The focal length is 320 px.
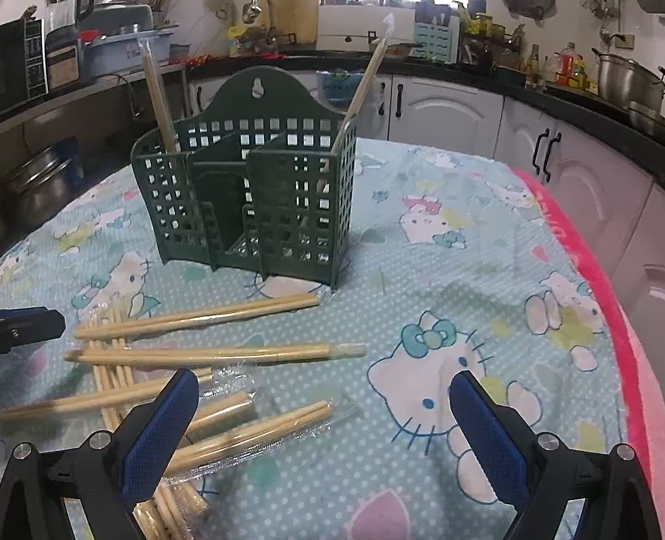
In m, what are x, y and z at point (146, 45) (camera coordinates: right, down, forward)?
(-0.157, -0.197, 0.188)

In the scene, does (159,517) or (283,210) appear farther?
(283,210)

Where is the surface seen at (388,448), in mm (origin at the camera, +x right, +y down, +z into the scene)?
(30, 93, 146)

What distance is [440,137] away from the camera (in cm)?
104.5

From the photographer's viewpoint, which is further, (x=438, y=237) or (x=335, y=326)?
(x=438, y=237)

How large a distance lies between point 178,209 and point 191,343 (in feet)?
0.37

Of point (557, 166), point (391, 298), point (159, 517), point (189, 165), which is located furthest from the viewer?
point (557, 166)

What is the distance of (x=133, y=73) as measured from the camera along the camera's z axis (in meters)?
0.84

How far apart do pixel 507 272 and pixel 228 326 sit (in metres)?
0.24

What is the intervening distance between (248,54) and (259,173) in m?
1.65

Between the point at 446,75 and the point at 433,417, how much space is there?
43.93 inches

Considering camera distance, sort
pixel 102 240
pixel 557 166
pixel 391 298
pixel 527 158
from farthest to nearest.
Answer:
pixel 527 158, pixel 557 166, pixel 102 240, pixel 391 298

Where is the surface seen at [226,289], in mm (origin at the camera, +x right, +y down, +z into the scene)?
(-84, 15, 243)

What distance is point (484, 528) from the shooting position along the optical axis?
0.341ft

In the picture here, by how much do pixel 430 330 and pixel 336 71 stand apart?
3.471 feet

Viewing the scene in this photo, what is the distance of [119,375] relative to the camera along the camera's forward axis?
165 millimetres

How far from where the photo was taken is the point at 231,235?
25.8 centimetres

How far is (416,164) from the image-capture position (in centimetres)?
47.6

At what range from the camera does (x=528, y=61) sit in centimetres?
104.3

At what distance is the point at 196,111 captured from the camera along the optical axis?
116.1 cm

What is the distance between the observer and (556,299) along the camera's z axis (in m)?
0.23

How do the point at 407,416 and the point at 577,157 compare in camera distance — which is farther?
the point at 577,157

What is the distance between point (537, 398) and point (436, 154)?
1.560 ft
